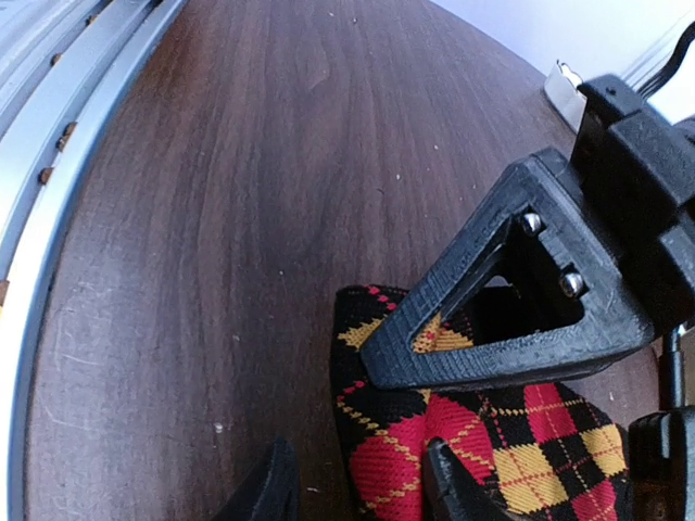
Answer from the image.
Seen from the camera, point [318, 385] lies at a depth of 0.11m.
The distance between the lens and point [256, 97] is 0.16m.
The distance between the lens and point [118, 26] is 0.14m.
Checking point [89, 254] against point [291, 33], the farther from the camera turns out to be point [291, 33].
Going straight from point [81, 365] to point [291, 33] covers 0.22m.
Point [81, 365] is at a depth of 0.08m.
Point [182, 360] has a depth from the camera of 0.10m.
